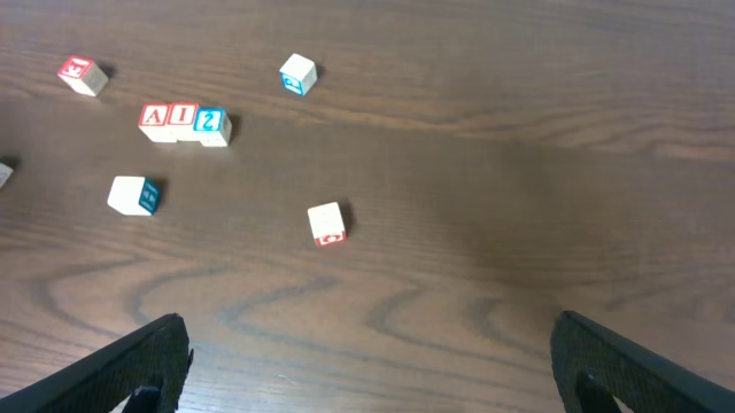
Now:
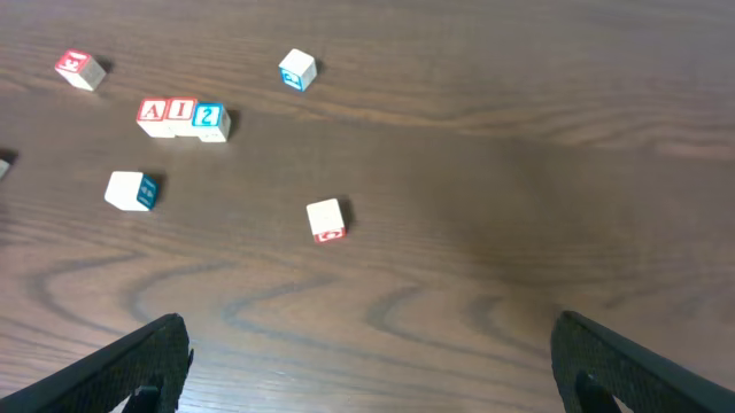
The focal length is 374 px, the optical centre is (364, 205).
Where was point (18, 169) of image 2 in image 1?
[23, 174]
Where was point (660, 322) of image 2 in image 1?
[661, 324]
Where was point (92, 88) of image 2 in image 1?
[94, 94]
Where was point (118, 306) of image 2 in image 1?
[121, 310]
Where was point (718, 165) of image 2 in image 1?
[717, 167]
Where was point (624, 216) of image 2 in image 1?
[623, 218]
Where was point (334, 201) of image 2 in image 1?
[335, 205]
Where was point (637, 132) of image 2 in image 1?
[637, 134]
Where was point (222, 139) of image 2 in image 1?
[223, 143]
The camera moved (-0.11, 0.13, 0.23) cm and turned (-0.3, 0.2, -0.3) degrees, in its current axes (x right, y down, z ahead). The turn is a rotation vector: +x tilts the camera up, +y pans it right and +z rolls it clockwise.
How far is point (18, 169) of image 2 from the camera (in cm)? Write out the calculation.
In image 1: (23, 174)
Lens distortion: small
Corrected for the turn = (23, 174) rotated by (0.3, -0.2, 0.3) degrees = (21, 170)
Disparity in x = 21 - 18 = 3 px, too small to triangulate
Depth by eye ≈ 40.7 cm
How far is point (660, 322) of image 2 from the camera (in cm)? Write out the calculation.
In image 1: (661, 324)
Lens distortion: small
Corrected for the turn = (661, 324) rotated by (0.3, -0.2, 0.3) degrees = (658, 323)
Disparity in x = 658 - 660 = -2 px, too small to triangulate
Depth by eye ≈ 34.5 cm
